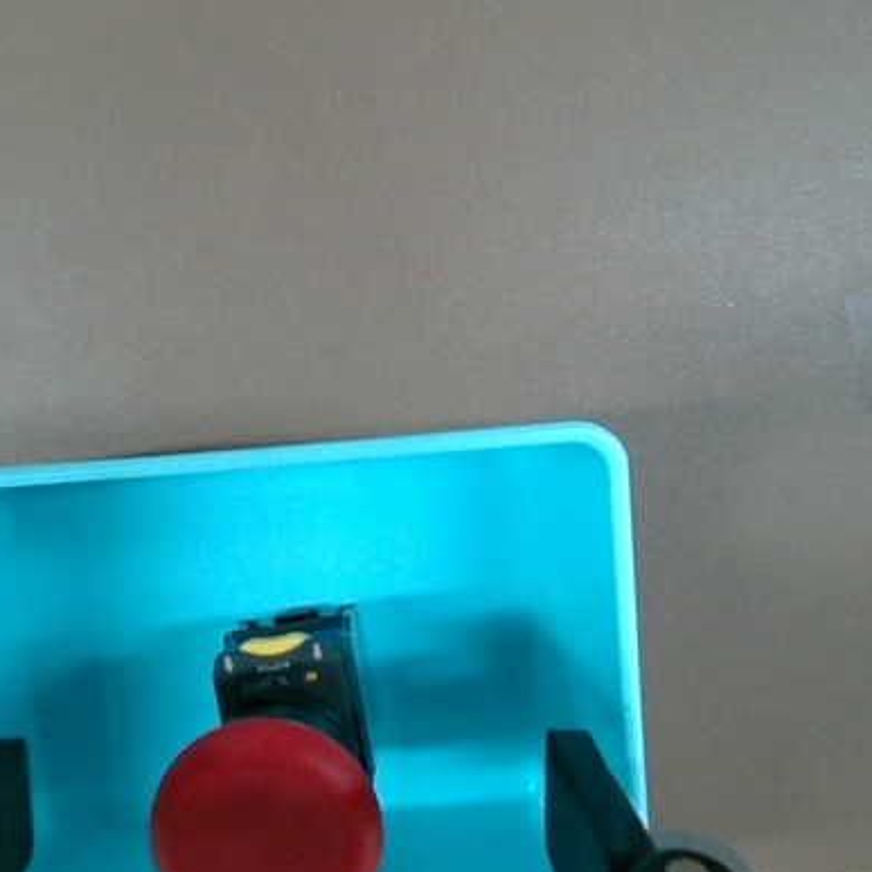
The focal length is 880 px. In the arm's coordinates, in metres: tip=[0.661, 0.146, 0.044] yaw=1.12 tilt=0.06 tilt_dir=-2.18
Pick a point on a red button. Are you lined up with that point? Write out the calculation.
Red button: pixel (267, 837)
Where the gripper would land: (292, 754)
Offset right in the picture ~ -0.001 m
Offset up in the picture ~ -0.002 m
Picture right, in the arm's axes = (cos(yaw), sin(yaw)) = (cos(1.12), sin(1.12)) = (0.436, 0.900)
Picture up, in the arm's axes = (-sin(yaw), cos(yaw)) = (-0.900, 0.436)
Move = offset right * picture right + offset up * picture up = -0.001 * (0.436, 0.900) + (-0.002) * (-0.900, 0.436) = (0.001, -0.002) m
Goal = tip + move = (0.661, 0.146) + (0.001, -0.002) = (0.662, 0.144) m
Distance to move = sqrt(0.001**2 + (-0.002)**2) = 0.002 m
Lined up (within 0.02 m)? 0.002 < 0.02, so yes
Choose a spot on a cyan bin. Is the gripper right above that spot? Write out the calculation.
Cyan bin: pixel (183, 530)
Where the gripper would land: (292, 754)
Offset right in the picture ~ -0.033 m
Offset up in the picture ~ 0.033 m
Picture right, in the arm's axes = (cos(yaw), sin(yaw)) = (cos(1.12), sin(1.12)) = (0.436, 0.900)
Picture up, in the arm's axes = (-sin(yaw), cos(yaw)) = (-0.900, 0.436)
Move = offset right * picture right + offset up * picture up = -0.033 * (0.436, 0.900) + 0.033 * (-0.900, 0.436) = (-0.044, -0.015) m
Goal = tip + move = (0.661, 0.146) + (-0.044, -0.015) = (0.617, 0.131) m
Distance to move = sqrt((-0.044)**2 + (-0.015)**2) = 0.046 m
Lined up (within 0.02 m)? 0.046 >= 0.02, so no
